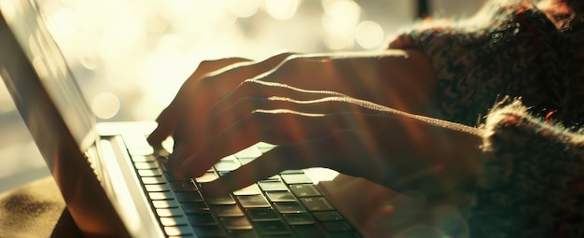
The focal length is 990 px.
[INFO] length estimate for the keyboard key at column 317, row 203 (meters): 0.016
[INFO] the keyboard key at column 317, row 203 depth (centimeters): 46.3
